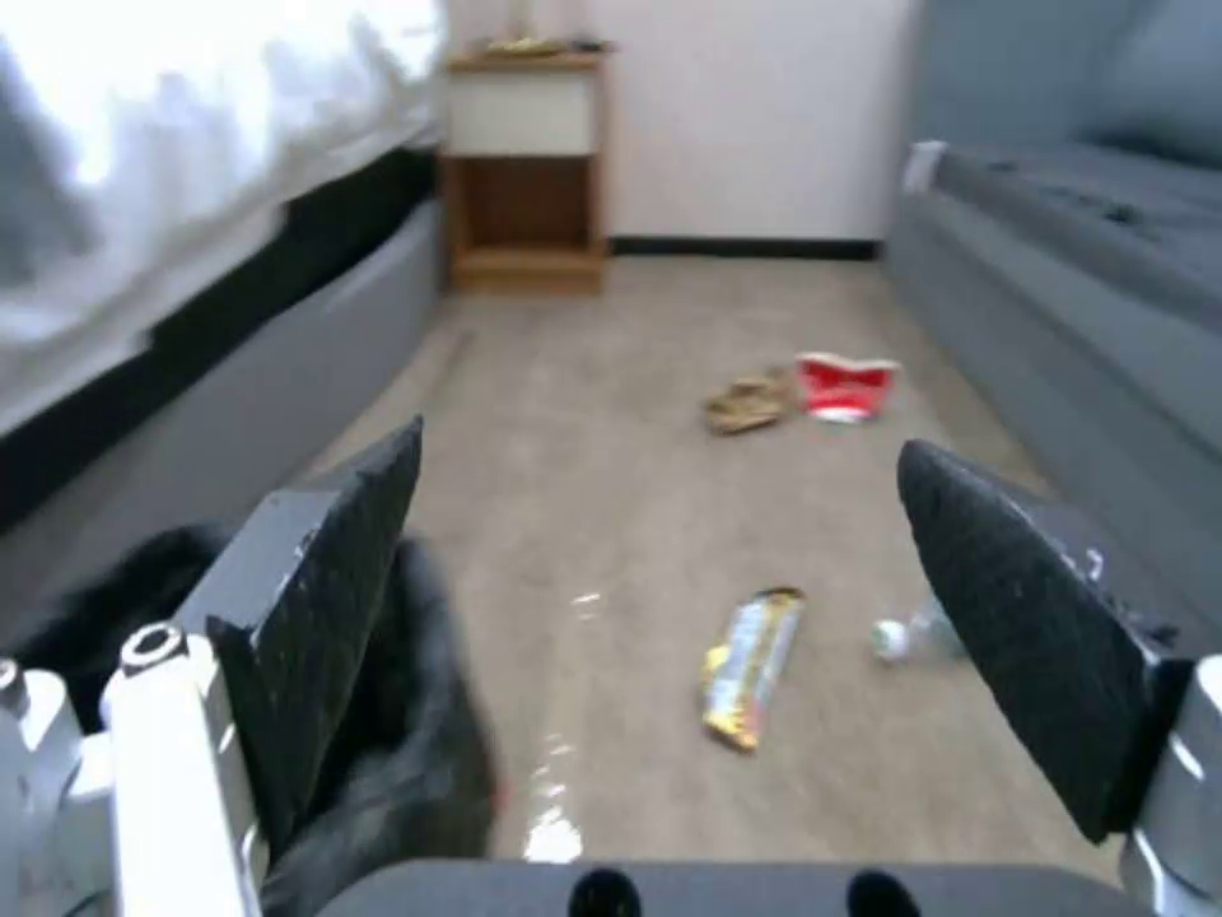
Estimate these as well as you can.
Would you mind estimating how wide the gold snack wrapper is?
68 millimeters

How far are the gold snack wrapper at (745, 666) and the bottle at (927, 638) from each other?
193 millimeters

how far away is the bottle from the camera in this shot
634 millimeters

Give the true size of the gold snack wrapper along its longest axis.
163 millimeters

